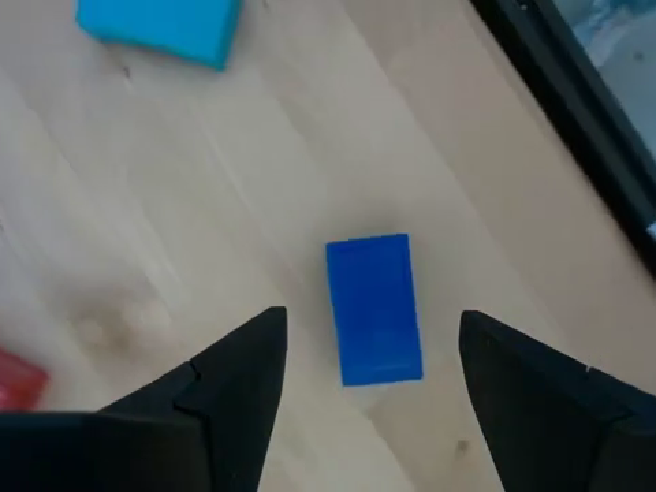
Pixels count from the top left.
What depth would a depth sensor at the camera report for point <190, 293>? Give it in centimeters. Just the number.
20.2

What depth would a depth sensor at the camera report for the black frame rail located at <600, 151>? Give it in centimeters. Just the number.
19.2

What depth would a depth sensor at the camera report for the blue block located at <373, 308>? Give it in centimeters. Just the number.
18.5

